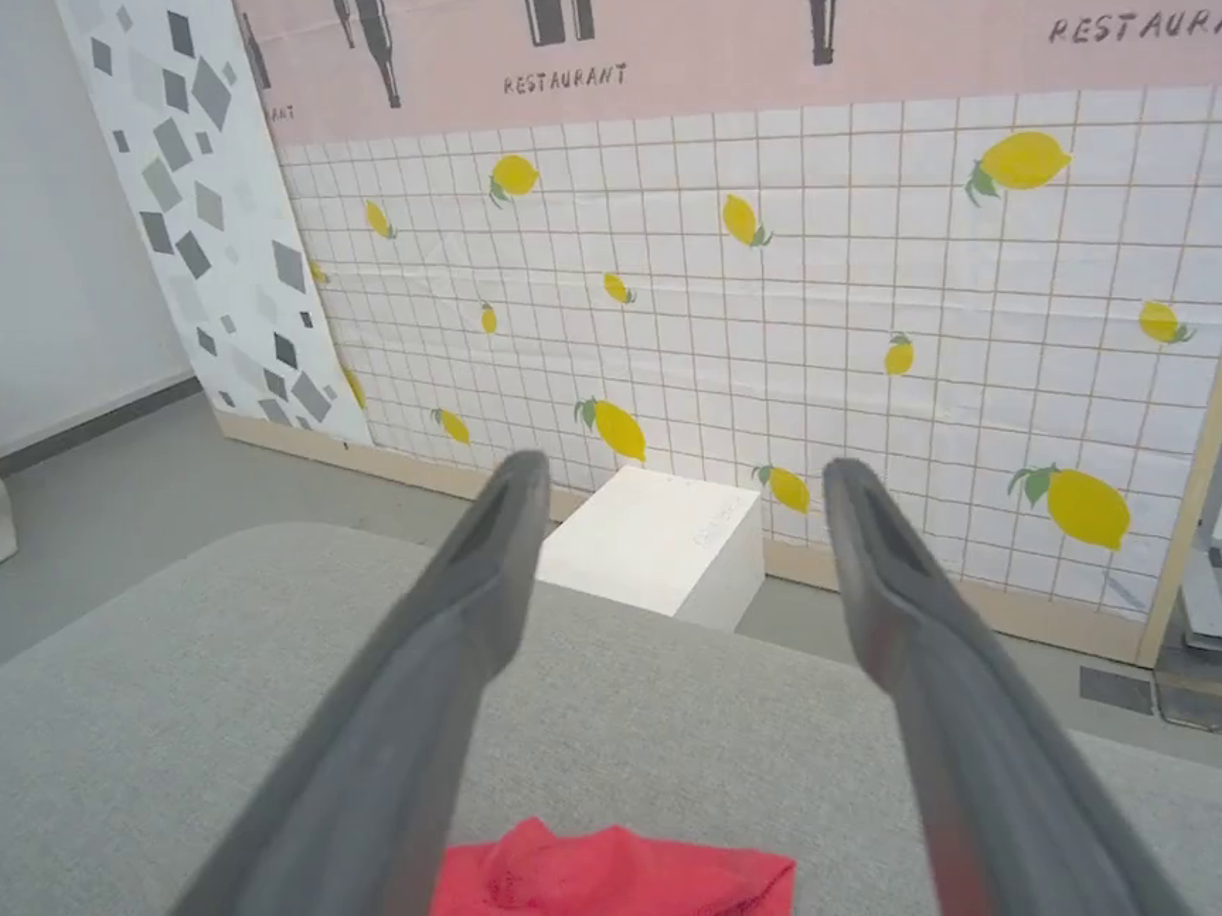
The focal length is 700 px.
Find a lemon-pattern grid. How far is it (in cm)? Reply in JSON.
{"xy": [766, 293], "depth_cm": 80.4}
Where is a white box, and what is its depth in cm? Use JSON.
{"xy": [659, 544], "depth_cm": 84.6}
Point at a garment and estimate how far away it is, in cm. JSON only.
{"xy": [540, 877], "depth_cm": 25.3}
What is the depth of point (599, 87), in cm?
78.8
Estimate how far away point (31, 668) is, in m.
0.447
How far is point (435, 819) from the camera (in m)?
0.068
